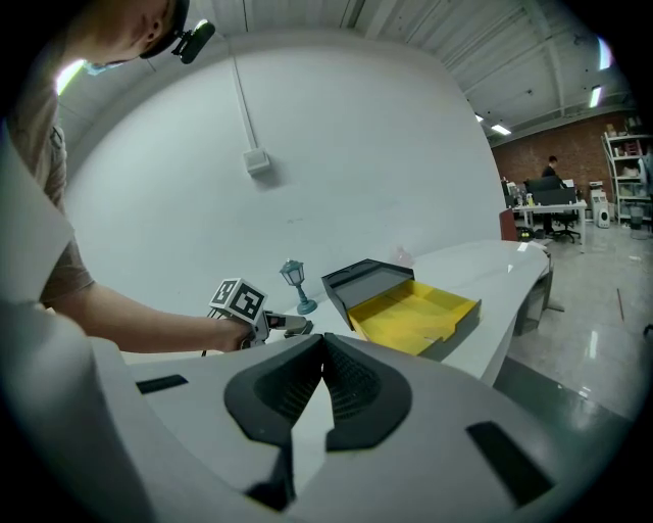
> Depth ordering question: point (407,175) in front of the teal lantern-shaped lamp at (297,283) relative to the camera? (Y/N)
N
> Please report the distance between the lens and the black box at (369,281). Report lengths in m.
About 0.441 m
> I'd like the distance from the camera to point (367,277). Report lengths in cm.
About 47.4 cm
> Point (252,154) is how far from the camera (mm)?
About 475 mm
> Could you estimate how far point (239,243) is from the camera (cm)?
About 54.1 cm
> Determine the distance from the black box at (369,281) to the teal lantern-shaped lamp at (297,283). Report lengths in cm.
About 23.0 cm
